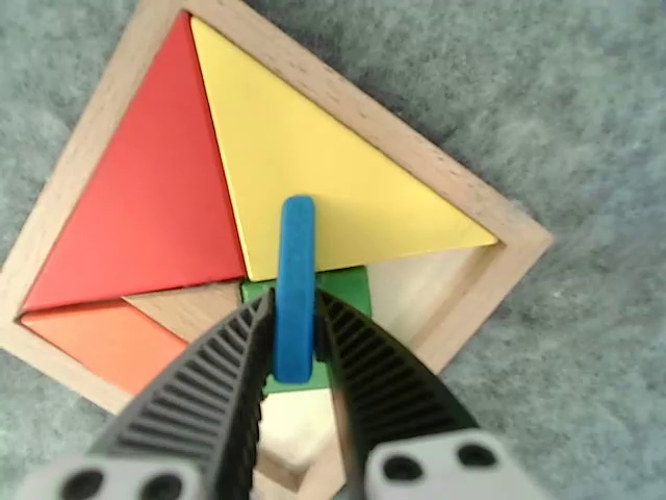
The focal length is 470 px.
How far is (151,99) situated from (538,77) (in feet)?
0.331

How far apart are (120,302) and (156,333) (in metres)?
0.014

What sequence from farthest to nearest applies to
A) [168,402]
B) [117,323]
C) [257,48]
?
[117,323] → [257,48] → [168,402]

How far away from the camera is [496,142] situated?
12.8cm

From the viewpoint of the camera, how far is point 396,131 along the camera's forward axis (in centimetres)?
12.0

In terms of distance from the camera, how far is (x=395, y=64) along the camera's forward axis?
0.411 ft

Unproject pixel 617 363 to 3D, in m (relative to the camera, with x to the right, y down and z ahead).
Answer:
(0.086, 0.034, 0.142)

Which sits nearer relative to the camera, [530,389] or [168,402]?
[168,402]

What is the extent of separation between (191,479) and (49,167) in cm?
10.8

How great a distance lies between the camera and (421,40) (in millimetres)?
124

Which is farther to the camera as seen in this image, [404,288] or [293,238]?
[404,288]

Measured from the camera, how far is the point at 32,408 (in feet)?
0.517

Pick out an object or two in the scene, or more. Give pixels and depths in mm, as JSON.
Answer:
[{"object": "big red triangle", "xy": [147, 199], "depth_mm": 128}, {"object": "square wooden tray", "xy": [458, 177], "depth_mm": 123}, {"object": "big yellow triangle", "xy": [313, 156], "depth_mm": 123}]

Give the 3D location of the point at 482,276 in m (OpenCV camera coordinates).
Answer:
(0.042, 0.007, 0.132)

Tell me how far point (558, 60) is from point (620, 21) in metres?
0.018

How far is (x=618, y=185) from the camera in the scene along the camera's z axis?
13.0 cm

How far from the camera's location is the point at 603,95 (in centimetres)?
12.4

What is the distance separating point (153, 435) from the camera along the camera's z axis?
0.264ft
